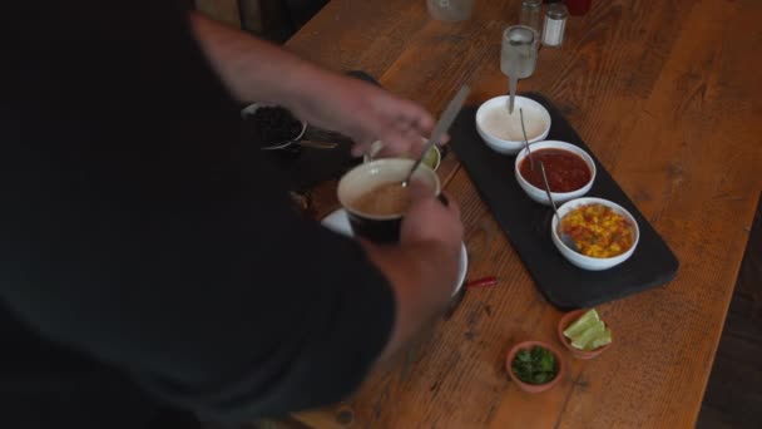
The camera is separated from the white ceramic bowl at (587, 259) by 1.25 m.
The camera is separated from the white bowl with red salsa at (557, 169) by 1.38 m.
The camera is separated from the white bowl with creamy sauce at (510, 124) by 1.47 m.
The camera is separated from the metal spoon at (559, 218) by 1.31 m.
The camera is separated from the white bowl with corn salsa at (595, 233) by 1.29 m.
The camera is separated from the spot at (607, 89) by 1.56 m.
